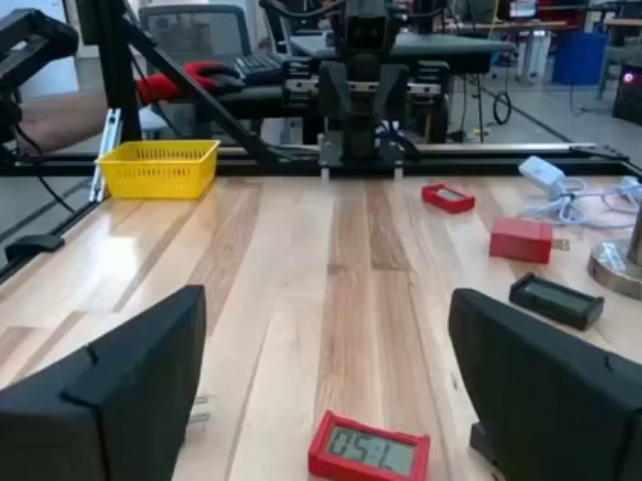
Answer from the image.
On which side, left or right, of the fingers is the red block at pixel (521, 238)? right
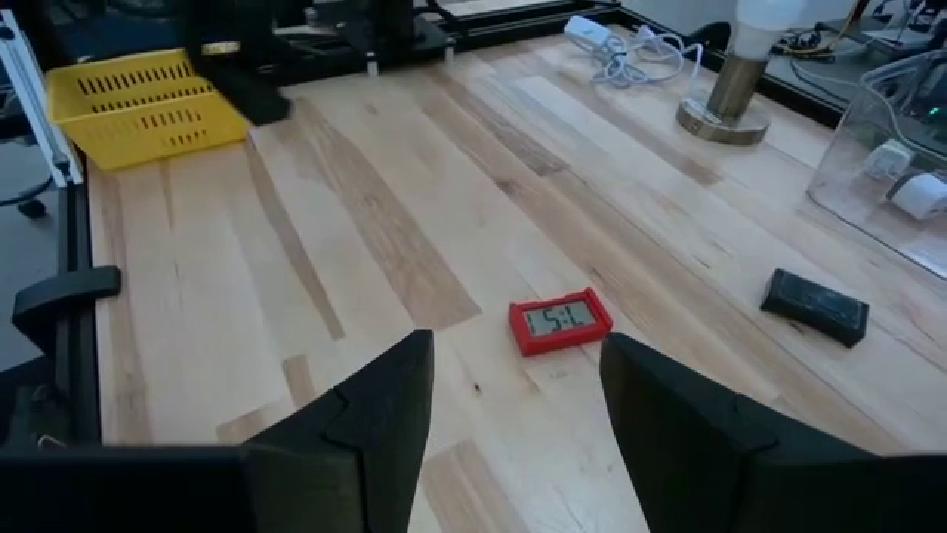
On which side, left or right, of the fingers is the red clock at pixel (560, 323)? right
